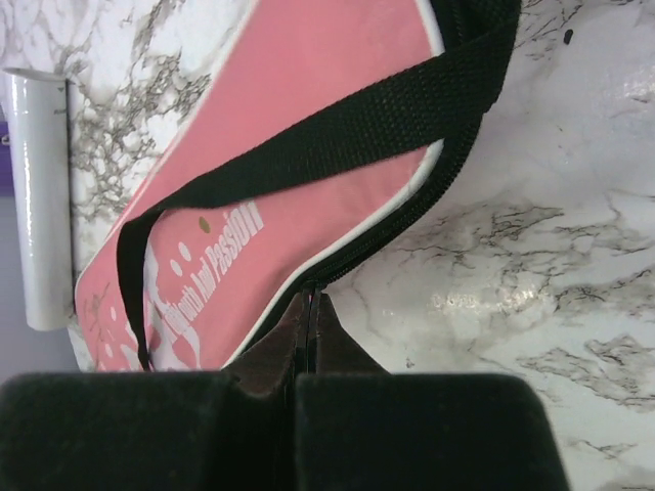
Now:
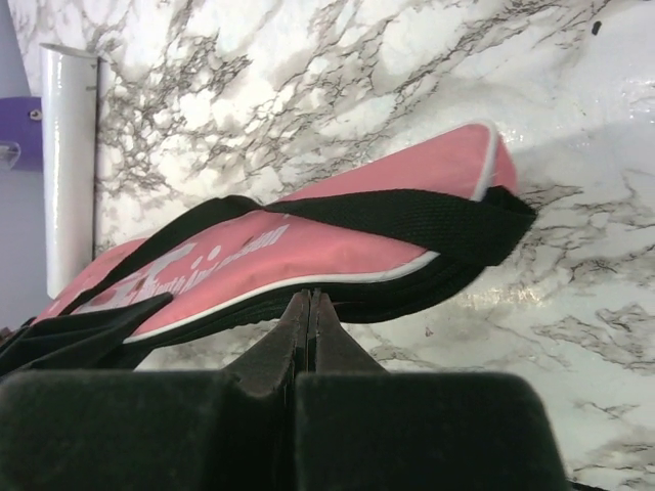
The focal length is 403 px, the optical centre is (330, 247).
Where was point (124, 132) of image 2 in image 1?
[95, 155]
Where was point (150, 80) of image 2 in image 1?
[118, 102]
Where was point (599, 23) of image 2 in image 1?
[570, 31]
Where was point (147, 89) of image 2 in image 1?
[116, 111]
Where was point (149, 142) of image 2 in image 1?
[121, 166]
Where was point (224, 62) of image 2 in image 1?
[188, 82]
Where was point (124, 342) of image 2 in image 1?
hidden
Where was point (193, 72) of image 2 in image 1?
[159, 92]
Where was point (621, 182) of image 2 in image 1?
[604, 203]
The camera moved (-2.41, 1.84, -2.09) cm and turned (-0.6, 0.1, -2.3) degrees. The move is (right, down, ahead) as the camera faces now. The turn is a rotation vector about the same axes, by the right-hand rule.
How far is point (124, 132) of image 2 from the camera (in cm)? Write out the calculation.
Same point in image 1: (95, 155)
Lens distortion: small
With the camera's turn undone = (95, 155) rotated by (0.6, -0.1, 2.3) degrees = (97, 141)
Disparity in x = 97 − 124 = -27 px
Pixels from centre = 97 − 330 = -233 px
Depth = (focal length × move right − pixels from centre × move ahead) ÷ disparity = (403 × (-2.41) − (-233) × (-2.09)) ÷ (-27) = (-971.23 − 486.97) ÷ (-27) = -1458.2 ÷ (-27) = 54.0 cm
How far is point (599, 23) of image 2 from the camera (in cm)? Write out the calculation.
Same point in image 1: (570, 31)
Lens distortion: small
With the camera's turn undone = (570, 31) rotated by (0.6, -0.1, 2.3) degrees = (579, 36)
Disparity in x = 579 − 599 = -20 px
Pixels from centre = 579 − 330 = 249 px
Depth = (focal length × move right − pixels from centre × move ahead) ÷ disparity = (403 × (-2.41) − 249 × (-2.09)) ÷ (-20) = (-971.23 − (-520.41)) ÷ (-20) = -450.82 ÷ (-20) = 22.5 cm
